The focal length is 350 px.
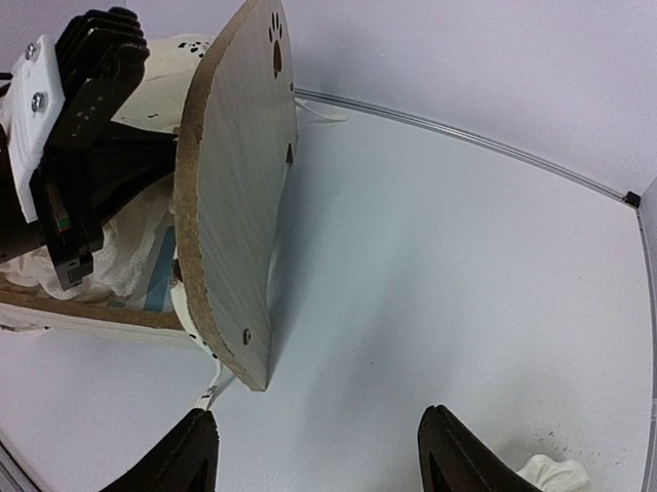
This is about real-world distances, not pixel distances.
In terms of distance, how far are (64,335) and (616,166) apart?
2.902ft

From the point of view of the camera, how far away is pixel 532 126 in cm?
50.3

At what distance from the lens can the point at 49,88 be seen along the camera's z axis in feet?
0.266

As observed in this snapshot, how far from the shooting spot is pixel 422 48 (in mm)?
492

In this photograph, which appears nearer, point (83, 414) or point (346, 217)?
point (83, 414)

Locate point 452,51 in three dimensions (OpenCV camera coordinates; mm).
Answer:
(206, -307, 472)

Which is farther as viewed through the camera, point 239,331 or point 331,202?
point 331,202

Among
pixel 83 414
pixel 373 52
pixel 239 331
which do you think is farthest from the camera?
pixel 373 52

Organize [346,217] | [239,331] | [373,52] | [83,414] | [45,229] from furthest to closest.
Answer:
[373,52] → [346,217] → [83,414] → [239,331] → [45,229]

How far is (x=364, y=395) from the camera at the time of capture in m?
0.315

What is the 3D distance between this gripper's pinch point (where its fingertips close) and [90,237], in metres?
0.127

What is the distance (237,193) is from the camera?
21.9 centimetres

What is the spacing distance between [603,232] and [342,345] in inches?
17.12

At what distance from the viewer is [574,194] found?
0.466 metres

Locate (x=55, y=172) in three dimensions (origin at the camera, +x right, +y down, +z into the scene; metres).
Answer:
(-0.125, -0.035, 0.131)

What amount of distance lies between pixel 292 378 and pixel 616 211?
1.859ft

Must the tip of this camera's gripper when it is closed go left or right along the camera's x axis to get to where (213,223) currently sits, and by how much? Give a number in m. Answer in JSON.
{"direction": "left", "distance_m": 0.056}

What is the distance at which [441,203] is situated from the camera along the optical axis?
45.3 centimetres

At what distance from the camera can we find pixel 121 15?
90mm

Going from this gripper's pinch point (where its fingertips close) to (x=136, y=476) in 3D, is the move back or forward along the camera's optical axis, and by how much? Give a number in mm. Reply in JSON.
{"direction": "back", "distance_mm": 36}

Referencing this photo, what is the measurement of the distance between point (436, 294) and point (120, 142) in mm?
335

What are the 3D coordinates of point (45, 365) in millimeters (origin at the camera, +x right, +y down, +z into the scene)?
(-335, 144, 322)

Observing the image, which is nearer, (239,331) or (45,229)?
(45,229)

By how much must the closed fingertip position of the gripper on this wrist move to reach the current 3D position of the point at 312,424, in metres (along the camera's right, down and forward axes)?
(-0.008, 0.113, 0.206)

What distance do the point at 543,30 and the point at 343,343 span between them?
1.667ft

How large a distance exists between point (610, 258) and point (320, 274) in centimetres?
42.0

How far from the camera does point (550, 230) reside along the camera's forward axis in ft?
1.391
